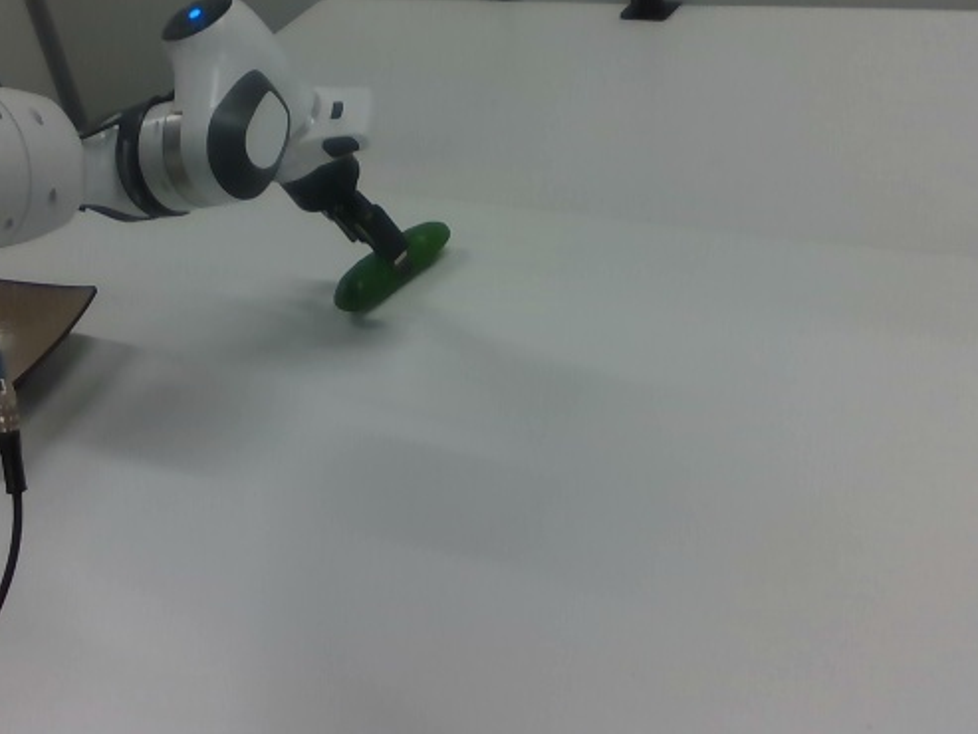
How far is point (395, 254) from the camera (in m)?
1.17
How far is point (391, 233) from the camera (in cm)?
116.2
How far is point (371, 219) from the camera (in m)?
1.15
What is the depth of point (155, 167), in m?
1.00
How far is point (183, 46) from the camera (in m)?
1.01
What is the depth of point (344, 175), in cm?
114.6
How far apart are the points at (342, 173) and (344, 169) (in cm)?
0.5
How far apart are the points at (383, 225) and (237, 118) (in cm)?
22.1
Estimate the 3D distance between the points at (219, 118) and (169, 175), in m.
0.07
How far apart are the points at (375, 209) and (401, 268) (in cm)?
8.7
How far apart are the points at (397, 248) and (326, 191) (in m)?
0.09
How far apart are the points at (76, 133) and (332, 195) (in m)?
0.36
